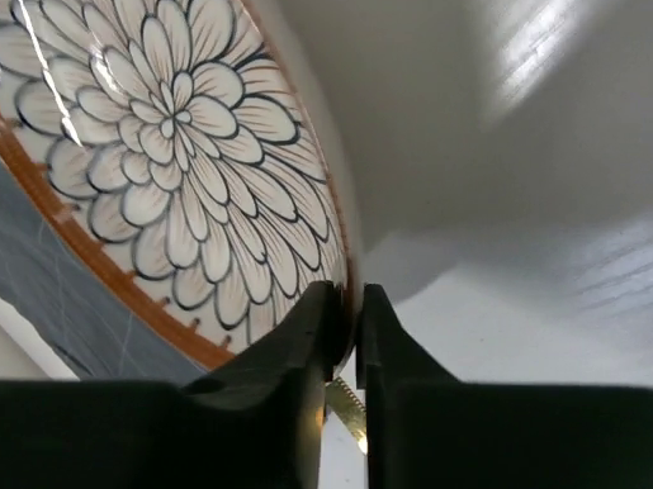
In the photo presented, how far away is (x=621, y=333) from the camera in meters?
0.13

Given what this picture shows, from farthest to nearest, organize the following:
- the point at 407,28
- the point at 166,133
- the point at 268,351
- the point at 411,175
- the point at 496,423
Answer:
the point at 166,133, the point at 411,175, the point at 407,28, the point at 268,351, the point at 496,423

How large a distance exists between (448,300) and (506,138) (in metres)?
0.06

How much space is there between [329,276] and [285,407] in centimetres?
8.8

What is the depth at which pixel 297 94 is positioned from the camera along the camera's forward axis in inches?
5.55

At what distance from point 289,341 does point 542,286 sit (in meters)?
0.08

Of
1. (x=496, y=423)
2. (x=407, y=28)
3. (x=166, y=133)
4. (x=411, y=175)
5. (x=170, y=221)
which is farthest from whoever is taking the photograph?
(x=170, y=221)

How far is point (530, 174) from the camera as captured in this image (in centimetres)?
11.8

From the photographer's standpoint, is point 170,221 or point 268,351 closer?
point 268,351

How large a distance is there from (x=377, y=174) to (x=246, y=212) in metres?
0.06

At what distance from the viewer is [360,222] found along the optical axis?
166 mm

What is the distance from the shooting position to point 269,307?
0.652 ft

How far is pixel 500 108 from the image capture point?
11.4 centimetres

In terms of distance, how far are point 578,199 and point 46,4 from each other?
0.620ft

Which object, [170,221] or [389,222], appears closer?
[389,222]

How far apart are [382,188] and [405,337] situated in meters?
0.06

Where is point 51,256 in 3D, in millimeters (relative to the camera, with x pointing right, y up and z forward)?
(-219, -9, 414)

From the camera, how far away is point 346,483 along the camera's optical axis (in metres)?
0.31

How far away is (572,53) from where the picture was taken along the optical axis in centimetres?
9.7

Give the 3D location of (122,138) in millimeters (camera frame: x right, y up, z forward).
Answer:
(-83, 43, 207)

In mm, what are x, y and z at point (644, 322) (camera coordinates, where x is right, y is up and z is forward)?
(81, -20, 121)

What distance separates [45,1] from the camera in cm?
18.1

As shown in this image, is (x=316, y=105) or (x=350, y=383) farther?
(x=350, y=383)
